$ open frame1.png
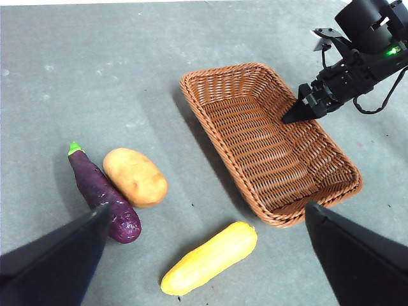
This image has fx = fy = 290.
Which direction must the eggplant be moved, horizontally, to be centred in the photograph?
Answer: right
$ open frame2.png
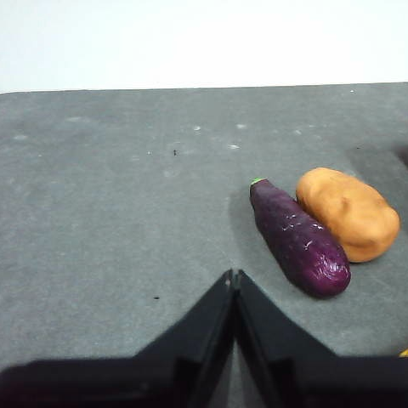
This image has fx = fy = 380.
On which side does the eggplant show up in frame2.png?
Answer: right
